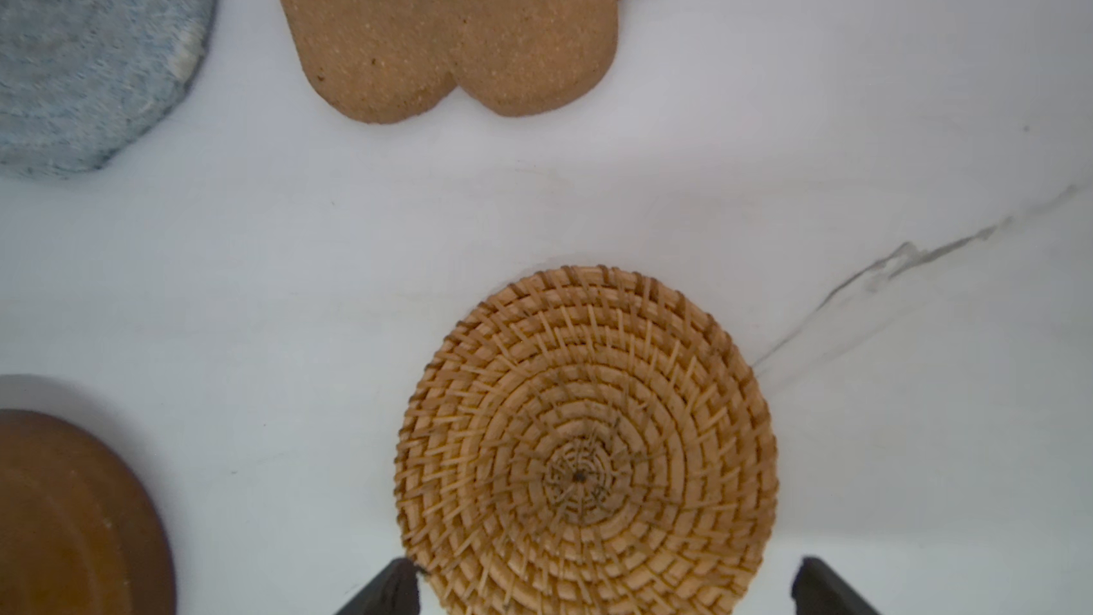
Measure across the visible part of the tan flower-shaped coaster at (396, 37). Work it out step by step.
Physical size ≈ 9.3 cm
Opposite edges: (296, 47), (615, 47)
Size in the image = 615 − 296 = 319 px
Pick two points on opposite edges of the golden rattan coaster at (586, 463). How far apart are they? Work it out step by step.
Physical size ≈ 10.3 cm
Opposite edges: (418, 384), (759, 563)
Size in the image = √((759 − 418)² + (563 − 384)²) = 385 px
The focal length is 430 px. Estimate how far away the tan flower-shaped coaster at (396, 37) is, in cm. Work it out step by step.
Depth = focal length × physical size ÷ size in the image = 430 × 9.3 ÷ 319 = 12.5 cm
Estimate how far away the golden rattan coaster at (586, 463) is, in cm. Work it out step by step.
Depth = focal length × physical size ÷ size in the image = 430 × 10.3 ÷ 385 = 11.5 cm
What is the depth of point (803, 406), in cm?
12.4
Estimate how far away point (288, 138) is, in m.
0.130
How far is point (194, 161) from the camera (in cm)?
13.0
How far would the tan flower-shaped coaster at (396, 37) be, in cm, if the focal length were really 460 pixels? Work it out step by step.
Depth = focal length × physical size ÷ size in the image = 460 × 9.3 ÷ 319 = 13.4 cm
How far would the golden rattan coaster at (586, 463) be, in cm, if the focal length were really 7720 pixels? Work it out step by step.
Depth = focal length × physical size ÷ size in the image = 7720 × 10.3 ÷ 385 = 206.5 cm
